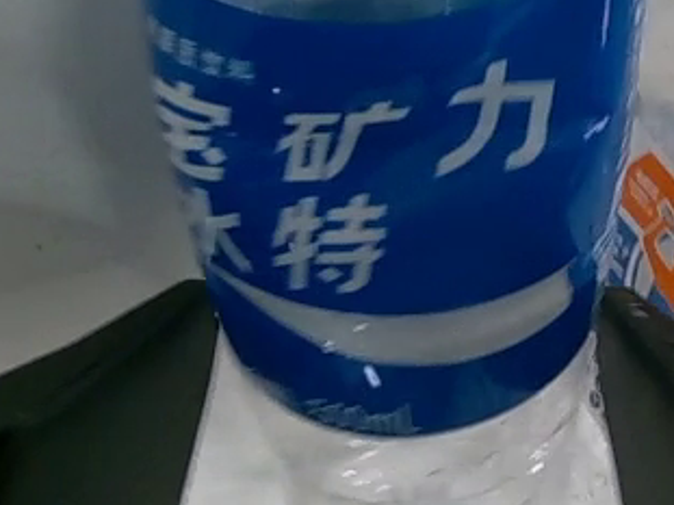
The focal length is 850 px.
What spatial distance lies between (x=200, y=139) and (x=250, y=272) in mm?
18

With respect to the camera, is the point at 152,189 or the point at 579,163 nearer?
the point at 579,163

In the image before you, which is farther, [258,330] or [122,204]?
[122,204]

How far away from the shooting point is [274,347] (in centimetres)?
11.2

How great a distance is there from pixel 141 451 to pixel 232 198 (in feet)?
0.14

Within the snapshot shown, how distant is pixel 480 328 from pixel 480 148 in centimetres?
2.6

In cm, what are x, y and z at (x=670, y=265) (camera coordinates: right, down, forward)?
(6.7, 0.3, 16.4)

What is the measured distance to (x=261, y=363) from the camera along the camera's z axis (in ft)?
0.39

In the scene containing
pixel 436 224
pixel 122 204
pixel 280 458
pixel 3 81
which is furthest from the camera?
pixel 280 458

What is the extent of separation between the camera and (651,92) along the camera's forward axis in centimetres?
17.5

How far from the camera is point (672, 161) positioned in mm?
159

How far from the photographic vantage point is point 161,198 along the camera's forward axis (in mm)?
157

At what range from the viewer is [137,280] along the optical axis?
0.17 metres

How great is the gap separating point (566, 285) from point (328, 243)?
0.04 metres

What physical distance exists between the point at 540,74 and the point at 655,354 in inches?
1.59

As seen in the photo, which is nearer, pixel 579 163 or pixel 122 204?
pixel 579 163

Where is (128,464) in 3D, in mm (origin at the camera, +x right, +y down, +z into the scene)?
(-27, 28, 116)

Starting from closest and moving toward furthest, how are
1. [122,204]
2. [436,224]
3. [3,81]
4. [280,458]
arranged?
[436,224], [3,81], [122,204], [280,458]

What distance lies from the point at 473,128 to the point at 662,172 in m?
0.09

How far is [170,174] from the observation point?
0.15 meters

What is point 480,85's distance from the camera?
8.7 centimetres

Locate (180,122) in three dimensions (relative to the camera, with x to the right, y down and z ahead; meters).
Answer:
(-0.017, -0.015, 0.097)

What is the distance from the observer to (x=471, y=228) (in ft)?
0.32
